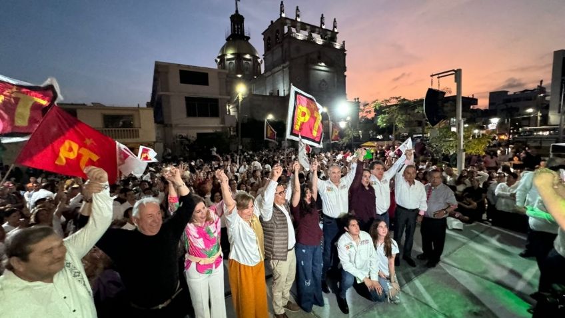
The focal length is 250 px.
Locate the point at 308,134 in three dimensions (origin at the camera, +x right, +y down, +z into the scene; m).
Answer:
(0.55, -0.51, 5.16)

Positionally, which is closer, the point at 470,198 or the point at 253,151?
the point at 470,198

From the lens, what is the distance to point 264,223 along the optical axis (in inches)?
138

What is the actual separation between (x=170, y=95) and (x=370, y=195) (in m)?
26.3

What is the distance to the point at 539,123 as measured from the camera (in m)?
29.5

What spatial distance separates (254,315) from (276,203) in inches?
57.1

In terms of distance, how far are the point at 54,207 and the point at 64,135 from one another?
243 cm

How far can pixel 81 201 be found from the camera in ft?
19.3

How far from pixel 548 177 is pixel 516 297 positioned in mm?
2761

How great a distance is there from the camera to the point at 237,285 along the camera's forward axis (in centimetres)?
320

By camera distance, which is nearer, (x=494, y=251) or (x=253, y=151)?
(x=494, y=251)

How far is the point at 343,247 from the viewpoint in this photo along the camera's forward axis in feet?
12.7

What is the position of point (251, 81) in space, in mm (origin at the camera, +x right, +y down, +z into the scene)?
(-6456, -16243, 51625)

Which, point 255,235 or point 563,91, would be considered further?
point 563,91

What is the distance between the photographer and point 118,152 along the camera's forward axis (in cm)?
392

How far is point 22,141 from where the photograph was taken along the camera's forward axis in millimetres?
3193

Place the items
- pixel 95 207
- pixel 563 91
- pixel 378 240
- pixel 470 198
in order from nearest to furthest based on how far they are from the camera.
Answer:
pixel 95 207, pixel 378 240, pixel 470 198, pixel 563 91

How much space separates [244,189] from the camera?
744 centimetres

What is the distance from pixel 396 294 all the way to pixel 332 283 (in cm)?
104

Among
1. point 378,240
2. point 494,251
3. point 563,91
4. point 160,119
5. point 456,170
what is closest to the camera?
point 378,240

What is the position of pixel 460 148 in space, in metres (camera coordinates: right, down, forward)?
(7.59, -0.46, 10.59)

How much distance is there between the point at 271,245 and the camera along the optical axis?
135 inches

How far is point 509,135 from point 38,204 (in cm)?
4591
